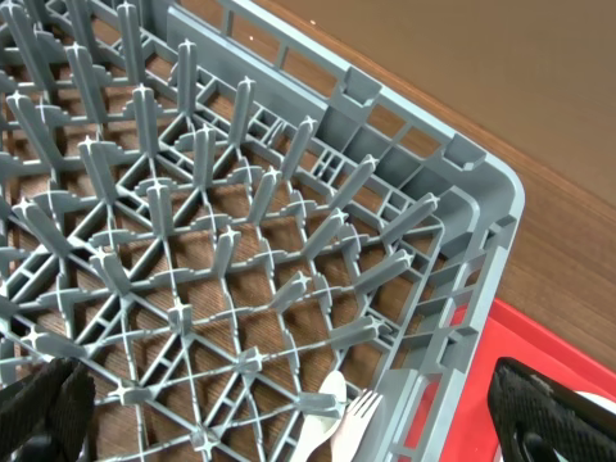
The image puts the surface at <23, 350> at a depth of 274 millimeters.
The image puts the grey rack at <444, 218> at a depth of 378 millimeters.
The image puts the surface at <81, 291> at a depth of 286 millimeters.
The image puts the surface at <177, 137> at a depth of 363 millimeters.
The image puts the white fork at <353, 413> at a depth of 300 millimeters.
The image puts the surface at <571, 379> at a depth of 379 millimeters.
